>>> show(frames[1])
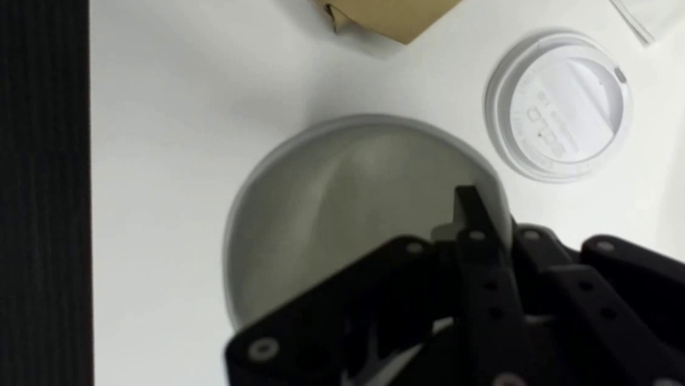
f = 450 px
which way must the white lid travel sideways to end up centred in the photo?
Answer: left
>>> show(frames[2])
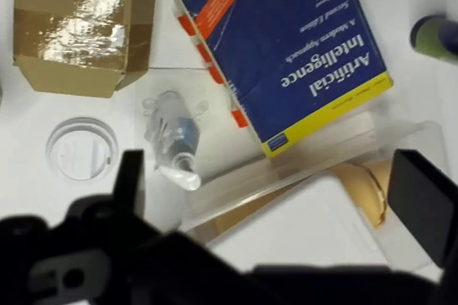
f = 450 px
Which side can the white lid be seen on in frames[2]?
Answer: left
